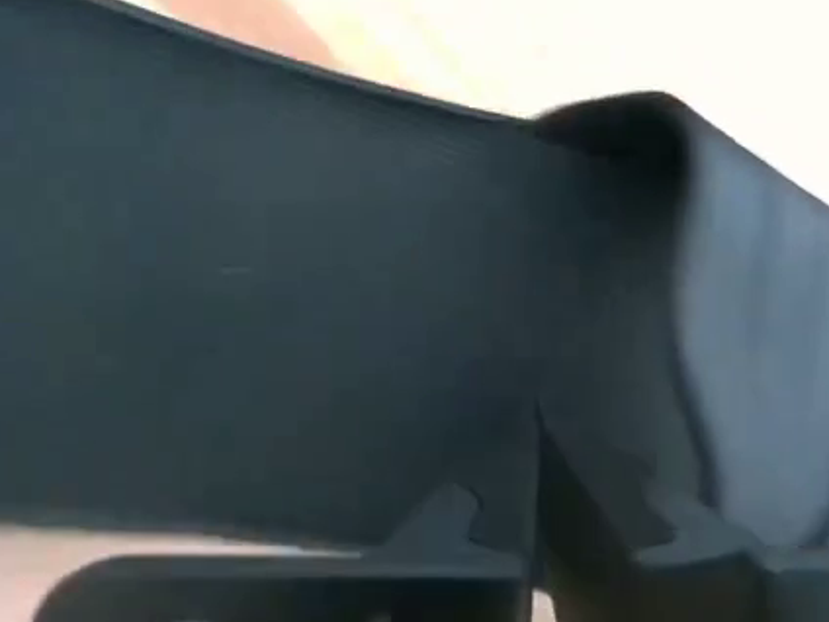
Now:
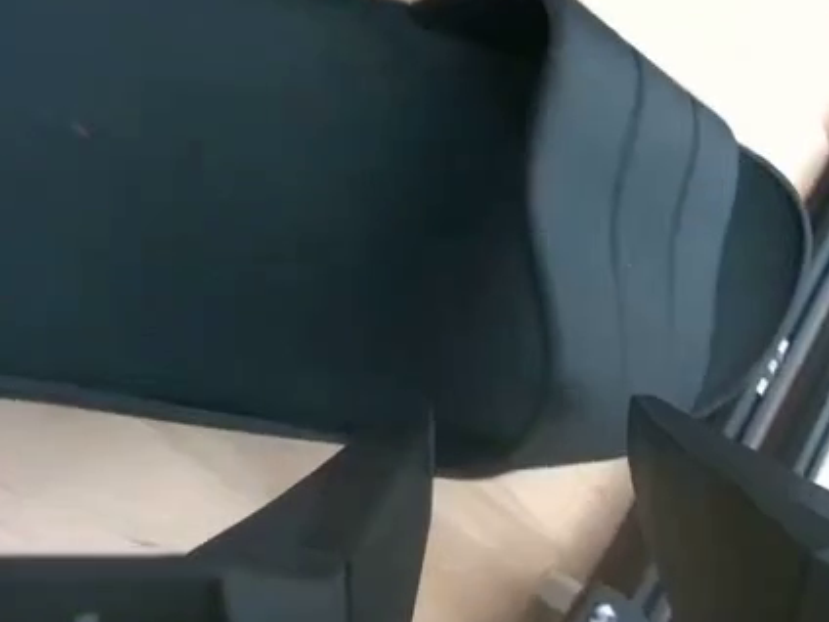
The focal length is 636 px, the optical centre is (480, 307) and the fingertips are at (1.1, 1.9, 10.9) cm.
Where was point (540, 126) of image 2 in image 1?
[684, 252]
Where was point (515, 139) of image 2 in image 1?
[645, 254]
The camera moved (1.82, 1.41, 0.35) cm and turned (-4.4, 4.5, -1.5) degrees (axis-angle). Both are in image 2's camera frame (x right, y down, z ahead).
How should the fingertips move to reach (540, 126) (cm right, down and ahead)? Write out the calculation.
Same point in image 1: (684, 252)
Lens distortion: small
Corrected for the turn = (684, 252) rotated by (4.4, -4.5, 1.5) degrees = (634, 209)
Parallax in x = 634 - 540 = 94 px
Pixels from centre = 634 - 480 = 154 px
Depth = (focal length * move right - pixels from centre * move ahead) / parallax = (636 * 1.82 - 154 * 0.35) / 94 = (1157.52 - 53.9) / 94 = 1103.62 / 94 = 11.7 cm
Right of the camera = (x - centre x) * depth / focal length = (540 - 480) * 11.7 / 636 = 1.1 cm
Down from the camera = (y - centre y) * depth / focal length = (126 - 307) * 11.7 / 636 = -3.3 cm
From the fingertips = (right, down, depth) - fingertips = (1.1, -3.3, 11.7) - (1.1, 1.9, 10.9) = (0.0, -5.2, 0.8) cm
Between the fingers? no
